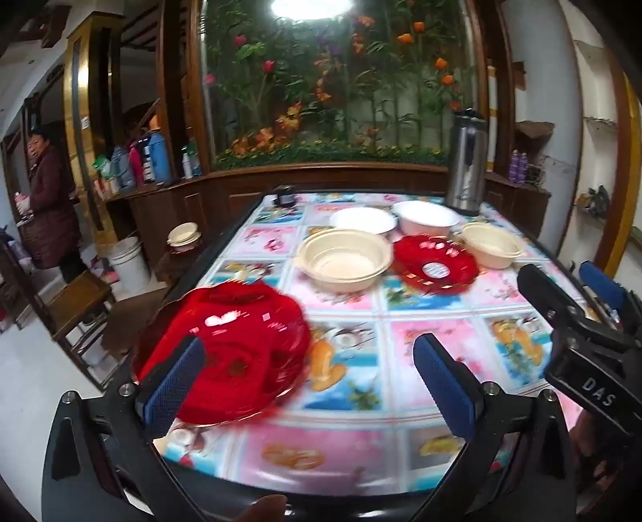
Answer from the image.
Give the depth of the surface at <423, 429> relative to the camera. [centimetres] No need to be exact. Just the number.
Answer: 18
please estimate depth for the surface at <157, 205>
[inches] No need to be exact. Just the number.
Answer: 52
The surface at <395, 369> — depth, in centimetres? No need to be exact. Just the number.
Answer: 25
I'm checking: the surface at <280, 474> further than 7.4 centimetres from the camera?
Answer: yes
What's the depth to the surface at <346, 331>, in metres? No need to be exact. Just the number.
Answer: 0.32
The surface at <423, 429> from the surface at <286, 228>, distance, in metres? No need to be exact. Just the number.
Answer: 0.55
